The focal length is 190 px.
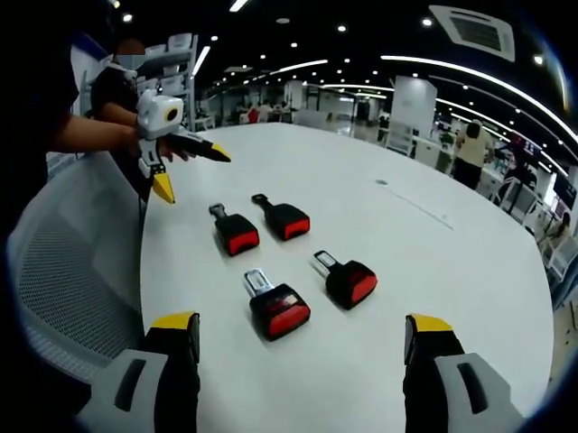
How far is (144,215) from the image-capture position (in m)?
0.346

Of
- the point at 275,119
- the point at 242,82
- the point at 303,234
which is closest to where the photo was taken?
the point at 303,234

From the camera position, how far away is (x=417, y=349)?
65 mm

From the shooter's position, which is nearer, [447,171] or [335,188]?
[335,188]

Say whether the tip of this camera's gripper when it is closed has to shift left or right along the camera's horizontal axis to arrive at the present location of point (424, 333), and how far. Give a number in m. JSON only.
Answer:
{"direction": "right", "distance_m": 0.065}

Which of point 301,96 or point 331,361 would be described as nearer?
point 331,361

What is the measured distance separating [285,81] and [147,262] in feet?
23.858

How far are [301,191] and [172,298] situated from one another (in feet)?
1.123

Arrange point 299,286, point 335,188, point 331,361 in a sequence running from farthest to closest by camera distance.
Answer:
point 335,188 > point 299,286 > point 331,361

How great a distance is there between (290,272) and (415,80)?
546.1 cm

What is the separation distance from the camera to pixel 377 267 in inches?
10.06

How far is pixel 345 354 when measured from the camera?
6.13 inches

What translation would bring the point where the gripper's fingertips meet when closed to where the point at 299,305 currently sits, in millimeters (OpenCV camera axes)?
(0, 18, 52)

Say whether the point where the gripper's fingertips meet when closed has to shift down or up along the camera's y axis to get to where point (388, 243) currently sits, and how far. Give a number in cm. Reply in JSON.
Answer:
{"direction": "up", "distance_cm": 3.0}

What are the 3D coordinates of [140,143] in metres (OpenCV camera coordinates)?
(-0.257, -0.134, 0.219)

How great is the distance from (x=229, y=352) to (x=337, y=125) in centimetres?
557.8

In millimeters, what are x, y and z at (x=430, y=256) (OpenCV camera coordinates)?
(237, 57, 274)

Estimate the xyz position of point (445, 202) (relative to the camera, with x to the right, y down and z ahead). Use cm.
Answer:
(47.6, -7.0, 46.9)

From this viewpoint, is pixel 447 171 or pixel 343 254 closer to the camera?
pixel 343 254

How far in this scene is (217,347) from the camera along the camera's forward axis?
153 millimetres

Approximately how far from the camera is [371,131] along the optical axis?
4396 millimetres

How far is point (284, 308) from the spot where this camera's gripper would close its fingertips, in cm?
5.3

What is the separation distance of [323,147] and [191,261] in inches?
30.70

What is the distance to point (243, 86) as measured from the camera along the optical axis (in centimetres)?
516.5

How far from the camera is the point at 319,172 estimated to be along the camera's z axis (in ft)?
1.820

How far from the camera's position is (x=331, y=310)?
0.200 m

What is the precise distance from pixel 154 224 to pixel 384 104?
605.0cm
